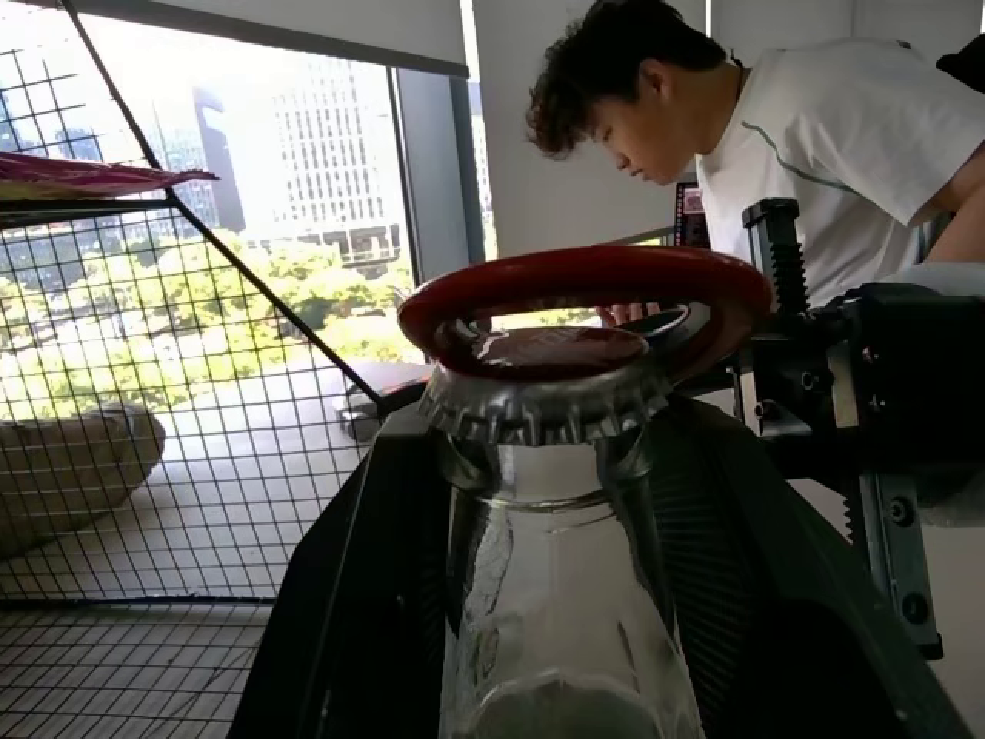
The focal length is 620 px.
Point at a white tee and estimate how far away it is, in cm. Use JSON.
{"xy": [850, 127], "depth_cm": 77.1}
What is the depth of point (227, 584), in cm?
31.6
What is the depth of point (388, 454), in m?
0.075
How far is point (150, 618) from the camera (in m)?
0.299
